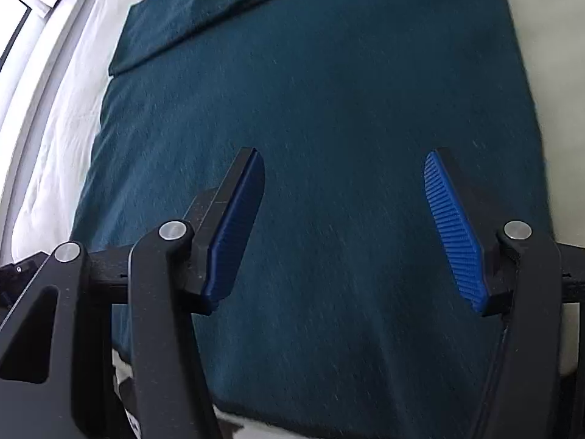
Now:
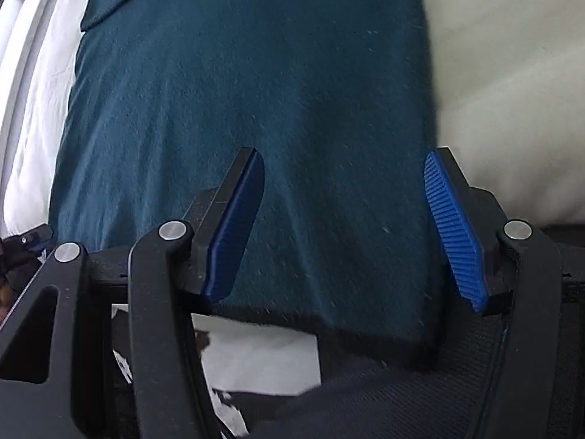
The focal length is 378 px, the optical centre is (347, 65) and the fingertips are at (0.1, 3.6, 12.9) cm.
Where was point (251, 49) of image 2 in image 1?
[326, 145]
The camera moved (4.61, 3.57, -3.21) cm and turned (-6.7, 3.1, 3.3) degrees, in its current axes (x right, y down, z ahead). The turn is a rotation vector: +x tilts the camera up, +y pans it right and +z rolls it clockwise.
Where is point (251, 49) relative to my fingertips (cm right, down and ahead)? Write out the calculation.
In image 1: (326, 145)
Lens distortion: small
Corrected for the turn = (326, 145) rotated by (6.7, -3.1, -3.3) degrees = (309, 102)
Shift in x = 309 − 251 = 58 px
Pixels from centre = 309 − 347 = -38 px
Depth = (focal length × move right − pixels from centre × move ahead) / shift = (378 × 4.61 − (-38) × (-3.21)) / 58 = (1742.58 − 121.98) / 58 = 1620.6 / 58 = 27.9 cm
Right of the camera ≈ -7.3 cm
Down from the camera ≈ -1.2 cm
From the fingertips = (right, down, depth) − fingertips = (-7.3, -1.2, 27.9) − (0.1, 3.6, 12.9) = (-7.4, -4.8, 15.0) cm
Between the fingers? no
